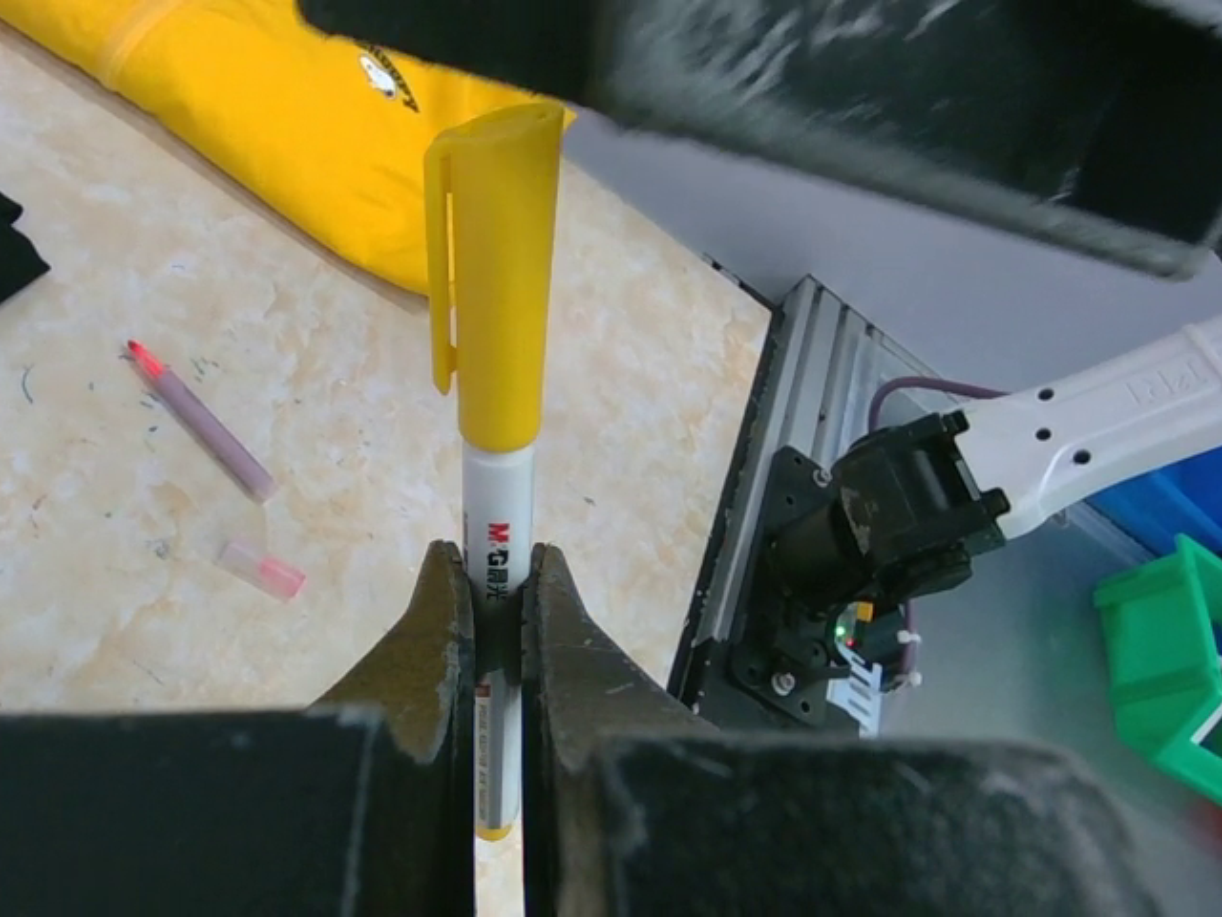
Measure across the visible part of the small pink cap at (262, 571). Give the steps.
Physical size ≈ 4.0 cm
Opposite edges: (223, 552), (298, 589)
Apparent size = √((298 − 223)² + (589 − 552)²) = 84 px
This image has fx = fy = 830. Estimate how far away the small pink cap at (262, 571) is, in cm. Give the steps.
Depth = focal length × physical size ÷ apparent size = 830 × 4.0 ÷ 84 = 39.5 cm
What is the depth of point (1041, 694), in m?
0.605
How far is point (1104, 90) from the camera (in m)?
0.079
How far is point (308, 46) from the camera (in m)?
0.531
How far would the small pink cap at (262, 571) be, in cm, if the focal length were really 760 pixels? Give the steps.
Depth = focal length × physical size ÷ apparent size = 760 × 4.0 ÷ 84 = 36.2 cm
